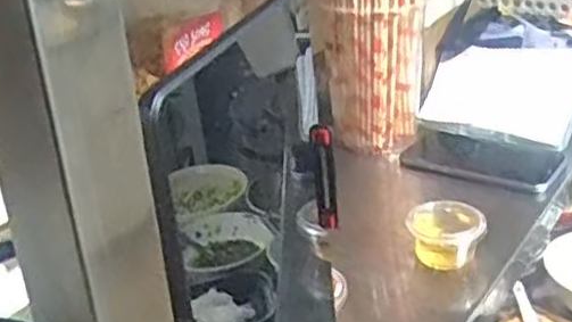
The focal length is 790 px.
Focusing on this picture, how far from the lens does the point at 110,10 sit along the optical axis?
0.221 meters

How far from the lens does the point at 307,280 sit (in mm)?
623

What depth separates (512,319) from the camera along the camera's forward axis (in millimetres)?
1067

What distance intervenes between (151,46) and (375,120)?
9.50 inches

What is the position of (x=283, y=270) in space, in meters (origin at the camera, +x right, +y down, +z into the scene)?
(-0.001, 0.084, 0.616)

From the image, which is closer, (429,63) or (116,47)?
(116,47)

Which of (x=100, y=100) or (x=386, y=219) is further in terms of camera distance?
(x=386, y=219)

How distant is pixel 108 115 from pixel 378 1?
0.526m

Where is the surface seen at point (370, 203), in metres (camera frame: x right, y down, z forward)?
(0.086, 0.043, 0.806)

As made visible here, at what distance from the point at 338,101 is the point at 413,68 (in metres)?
0.084

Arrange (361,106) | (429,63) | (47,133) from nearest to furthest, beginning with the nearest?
(47,133) → (361,106) → (429,63)

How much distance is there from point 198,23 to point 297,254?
199mm

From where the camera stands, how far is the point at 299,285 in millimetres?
618

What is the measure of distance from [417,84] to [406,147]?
0.067 m

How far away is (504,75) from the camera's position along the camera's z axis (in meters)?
0.884

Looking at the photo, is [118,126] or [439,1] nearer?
[118,126]

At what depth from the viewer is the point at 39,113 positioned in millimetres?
216

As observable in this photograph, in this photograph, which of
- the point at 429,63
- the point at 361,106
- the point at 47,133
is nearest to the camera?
the point at 47,133

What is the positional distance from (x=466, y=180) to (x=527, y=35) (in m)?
0.224

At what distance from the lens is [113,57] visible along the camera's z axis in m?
0.225

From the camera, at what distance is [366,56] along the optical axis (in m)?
0.738

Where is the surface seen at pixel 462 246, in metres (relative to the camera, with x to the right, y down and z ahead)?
(0.133, 0.064, 0.588)

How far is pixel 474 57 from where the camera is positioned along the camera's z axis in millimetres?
884
